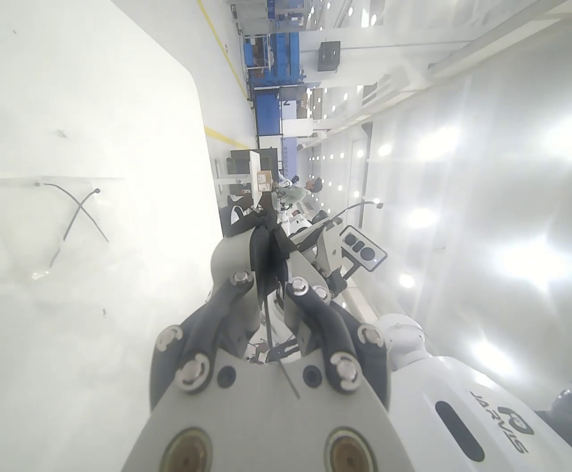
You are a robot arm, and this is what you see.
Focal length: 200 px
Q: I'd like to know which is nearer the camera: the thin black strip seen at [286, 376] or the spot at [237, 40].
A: The thin black strip seen at [286, 376]
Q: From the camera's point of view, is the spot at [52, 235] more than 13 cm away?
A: Yes
